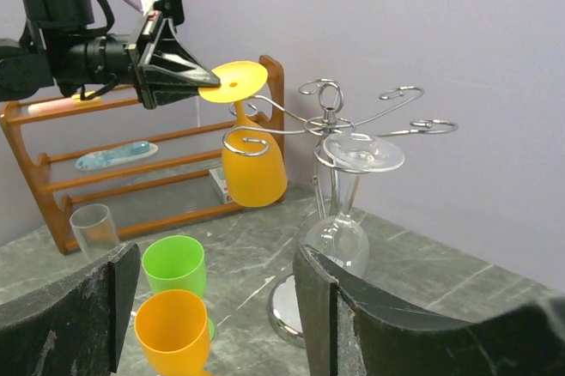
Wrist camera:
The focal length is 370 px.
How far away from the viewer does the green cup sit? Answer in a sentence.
That's 534 mm.
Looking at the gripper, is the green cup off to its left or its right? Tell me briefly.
Left.
